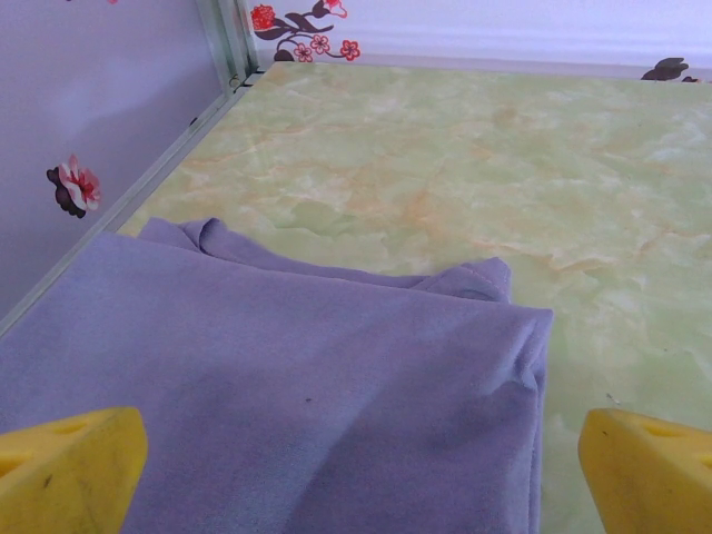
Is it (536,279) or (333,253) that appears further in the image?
(333,253)

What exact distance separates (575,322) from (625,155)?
0.490ft

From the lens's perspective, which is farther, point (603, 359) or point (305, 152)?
point (305, 152)

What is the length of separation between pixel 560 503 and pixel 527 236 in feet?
0.438

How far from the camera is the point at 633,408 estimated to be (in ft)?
0.552

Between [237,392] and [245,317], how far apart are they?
32 millimetres

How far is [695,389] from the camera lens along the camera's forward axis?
17.1 centimetres

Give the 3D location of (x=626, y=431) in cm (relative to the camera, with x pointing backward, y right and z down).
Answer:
(-7.9, 4.9, 3.0)

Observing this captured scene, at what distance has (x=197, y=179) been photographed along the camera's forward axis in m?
0.294

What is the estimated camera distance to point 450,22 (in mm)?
391

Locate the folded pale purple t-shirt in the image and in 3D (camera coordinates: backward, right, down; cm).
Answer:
(278, 367), at (-15.8, -2.8, 3.7)

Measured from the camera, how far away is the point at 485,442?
13.9cm

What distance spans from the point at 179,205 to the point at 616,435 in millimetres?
262

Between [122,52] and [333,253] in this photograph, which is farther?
[122,52]

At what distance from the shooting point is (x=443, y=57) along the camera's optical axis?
16.20 inches

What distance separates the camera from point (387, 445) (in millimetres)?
139

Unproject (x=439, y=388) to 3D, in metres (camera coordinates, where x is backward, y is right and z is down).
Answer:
(-0.151, 0.029, 0.042)

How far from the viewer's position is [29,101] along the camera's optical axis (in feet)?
0.898
